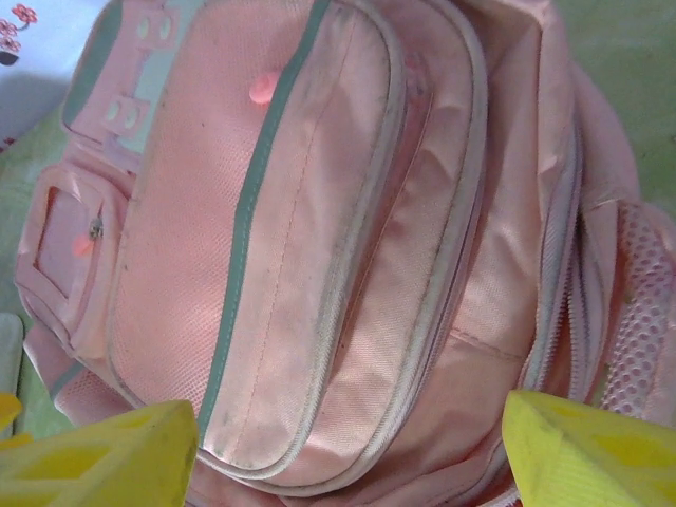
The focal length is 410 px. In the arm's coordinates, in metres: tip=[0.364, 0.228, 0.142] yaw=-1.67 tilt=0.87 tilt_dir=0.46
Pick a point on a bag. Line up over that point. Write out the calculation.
Bag: at (334, 224)
Going straight down, the gripper lands at: (461, 393)
Gap right in the picture ≈ -0.027 m
Gap up in the picture ≈ 0.062 m
Picture right, in the arm's axes = (cos(yaw), sin(yaw)) = (cos(-1.67), sin(-1.67)) = (-0.099, -0.995)
Picture up, in the arm's axes = (-sin(yaw), cos(yaw)) = (0.995, -0.099)
Move = gap right * picture right + gap up * picture up = -0.027 * (-0.099, -0.995) + 0.062 * (0.995, -0.099) = (0.064, 0.021) m
Target = tip + move = (0.364, 0.228) + (0.064, 0.021) = (0.428, 0.249) m
Length of the move = sqrt(0.064^2 + 0.021^2) = 0.067 m
Already lined up (within 0.02 m)? 0.067 >= 0.02, so no
